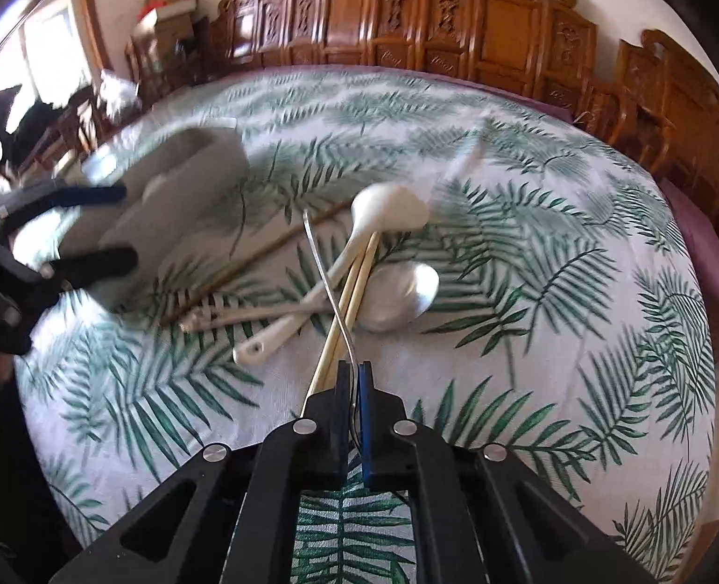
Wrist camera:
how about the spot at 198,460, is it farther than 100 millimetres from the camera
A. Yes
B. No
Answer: B
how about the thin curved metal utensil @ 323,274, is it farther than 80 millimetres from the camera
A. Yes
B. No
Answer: A
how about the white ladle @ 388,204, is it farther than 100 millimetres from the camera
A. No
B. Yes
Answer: B
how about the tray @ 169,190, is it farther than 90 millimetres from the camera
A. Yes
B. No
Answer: A
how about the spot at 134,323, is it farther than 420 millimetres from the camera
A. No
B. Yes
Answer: A
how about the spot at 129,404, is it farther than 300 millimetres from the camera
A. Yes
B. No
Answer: B
